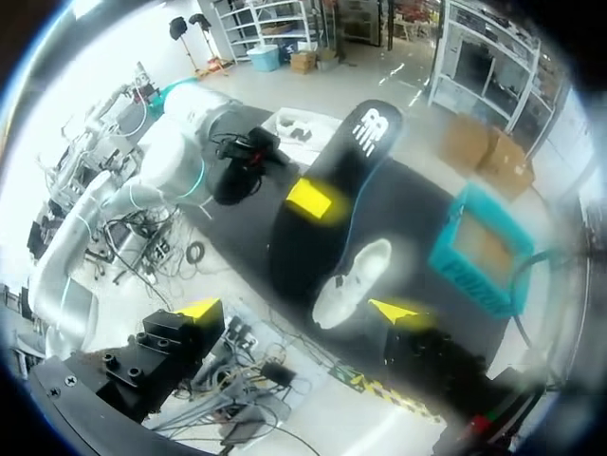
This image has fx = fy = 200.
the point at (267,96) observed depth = 241.0 cm
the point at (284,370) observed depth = 100.1 cm
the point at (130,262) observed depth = 146.4 cm
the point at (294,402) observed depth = 90.9 cm
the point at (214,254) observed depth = 151.7 cm
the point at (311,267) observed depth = 20.7 cm
